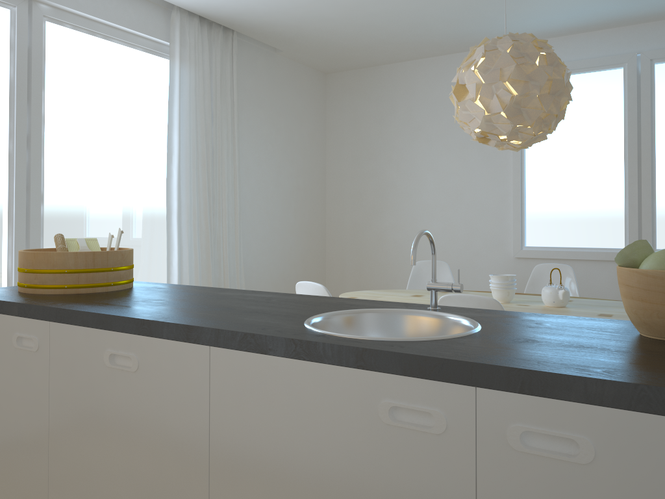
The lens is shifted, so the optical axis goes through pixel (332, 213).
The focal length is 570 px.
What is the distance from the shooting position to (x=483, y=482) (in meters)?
0.95

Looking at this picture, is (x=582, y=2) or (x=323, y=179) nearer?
(x=582, y=2)

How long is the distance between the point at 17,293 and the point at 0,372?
279 mm

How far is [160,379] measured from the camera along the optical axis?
1.35m

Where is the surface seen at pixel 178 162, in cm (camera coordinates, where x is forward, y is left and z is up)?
(405, 109, 36)

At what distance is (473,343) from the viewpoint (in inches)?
43.7

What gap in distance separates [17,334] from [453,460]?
1.32 meters

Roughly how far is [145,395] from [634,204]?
405 cm

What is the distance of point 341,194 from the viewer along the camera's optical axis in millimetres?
5750

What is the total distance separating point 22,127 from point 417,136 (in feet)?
10.8

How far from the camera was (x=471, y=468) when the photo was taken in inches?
37.7

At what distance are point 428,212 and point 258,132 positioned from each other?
1700mm

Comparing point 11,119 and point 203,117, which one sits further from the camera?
point 203,117

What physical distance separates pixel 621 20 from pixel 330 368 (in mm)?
4236

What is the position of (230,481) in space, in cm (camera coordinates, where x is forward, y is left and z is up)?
(124, 22, -58)

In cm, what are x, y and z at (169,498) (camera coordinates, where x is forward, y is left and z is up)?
(133, 38, -66)

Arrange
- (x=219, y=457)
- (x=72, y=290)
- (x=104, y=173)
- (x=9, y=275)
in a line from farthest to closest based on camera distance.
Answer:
(x=104, y=173) > (x=9, y=275) > (x=72, y=290) > (x=219, y=457)

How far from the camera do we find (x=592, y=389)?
0.86m

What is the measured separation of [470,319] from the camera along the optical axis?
1361 mm

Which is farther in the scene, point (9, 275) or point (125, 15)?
point (125, 15)

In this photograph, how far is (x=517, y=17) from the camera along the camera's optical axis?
14.0 ft

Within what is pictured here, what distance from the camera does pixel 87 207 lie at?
3630 millimetres

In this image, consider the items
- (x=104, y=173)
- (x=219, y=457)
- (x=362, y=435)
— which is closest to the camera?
(x=362, y=435)
